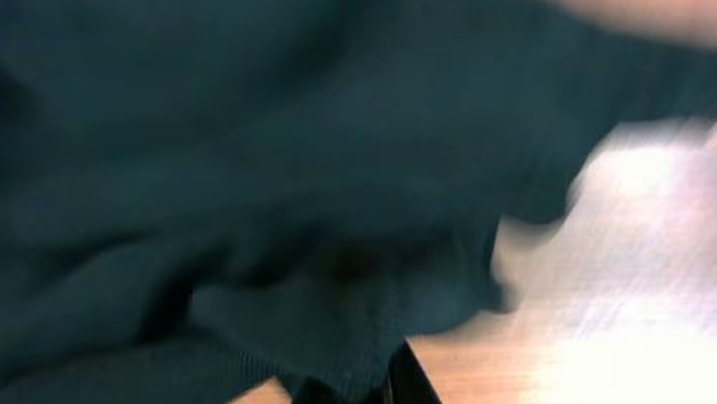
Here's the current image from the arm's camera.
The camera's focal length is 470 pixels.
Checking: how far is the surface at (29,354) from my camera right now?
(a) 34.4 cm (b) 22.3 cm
b
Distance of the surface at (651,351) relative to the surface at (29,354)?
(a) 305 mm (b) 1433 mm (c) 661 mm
a
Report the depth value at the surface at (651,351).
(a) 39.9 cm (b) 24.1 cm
b
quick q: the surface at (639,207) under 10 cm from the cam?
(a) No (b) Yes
a
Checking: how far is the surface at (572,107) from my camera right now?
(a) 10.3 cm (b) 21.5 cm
b
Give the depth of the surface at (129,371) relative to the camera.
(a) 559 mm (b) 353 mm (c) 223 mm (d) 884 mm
c
